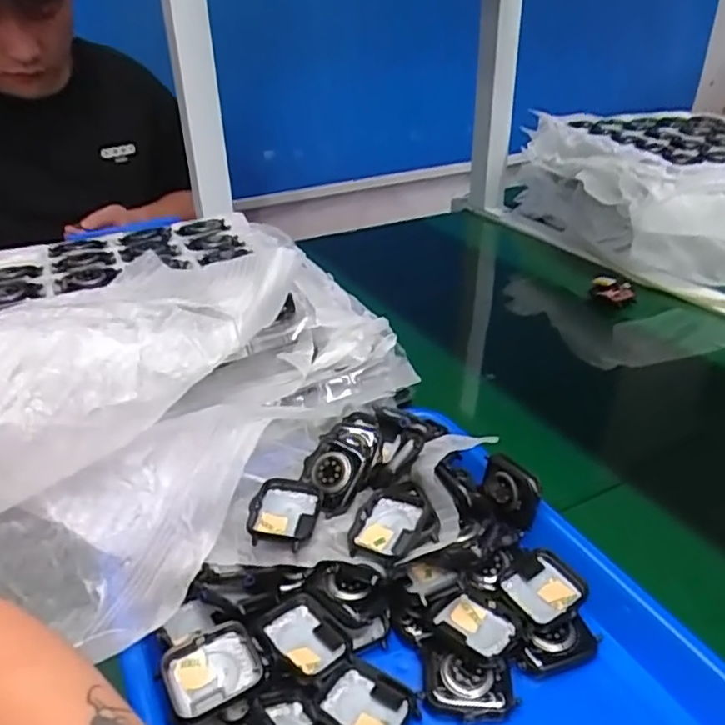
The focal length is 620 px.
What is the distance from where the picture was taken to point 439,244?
0.982m

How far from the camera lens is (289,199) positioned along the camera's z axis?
1446 mm

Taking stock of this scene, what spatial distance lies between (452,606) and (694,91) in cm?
189.2

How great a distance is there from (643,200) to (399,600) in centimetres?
54.7

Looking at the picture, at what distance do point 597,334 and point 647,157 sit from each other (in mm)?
207

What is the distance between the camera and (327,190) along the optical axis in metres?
1.471

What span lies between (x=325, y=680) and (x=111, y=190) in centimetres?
96.6

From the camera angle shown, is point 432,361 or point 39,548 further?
point 432,361

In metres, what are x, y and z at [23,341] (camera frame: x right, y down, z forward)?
(-0.186, -0.012, 0.342)

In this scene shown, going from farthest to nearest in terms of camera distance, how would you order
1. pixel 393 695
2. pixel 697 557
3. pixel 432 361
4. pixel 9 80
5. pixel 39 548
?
pixel 9 80, pixel 432 361, pixel 697 557, pixel 39 548, pixel 393 695

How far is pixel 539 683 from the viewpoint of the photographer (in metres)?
0.312

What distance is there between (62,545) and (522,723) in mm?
254

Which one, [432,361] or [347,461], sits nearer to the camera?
[347,461]

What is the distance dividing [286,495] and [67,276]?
0.267 m

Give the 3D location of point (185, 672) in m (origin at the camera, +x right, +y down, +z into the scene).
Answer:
(-0.085, 0.149, 0.299)

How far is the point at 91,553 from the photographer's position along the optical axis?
34.0 cm

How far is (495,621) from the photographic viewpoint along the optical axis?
33.0cm

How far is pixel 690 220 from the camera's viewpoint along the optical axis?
0.706 m

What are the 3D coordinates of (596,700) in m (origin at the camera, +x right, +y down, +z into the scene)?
(0.114, 0.166, 0.305)

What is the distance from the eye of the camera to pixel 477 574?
34.9 cm

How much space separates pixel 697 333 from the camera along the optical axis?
0.782 m

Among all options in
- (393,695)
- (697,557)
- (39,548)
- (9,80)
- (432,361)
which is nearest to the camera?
(393,695)

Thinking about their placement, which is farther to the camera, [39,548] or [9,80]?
[9,80]
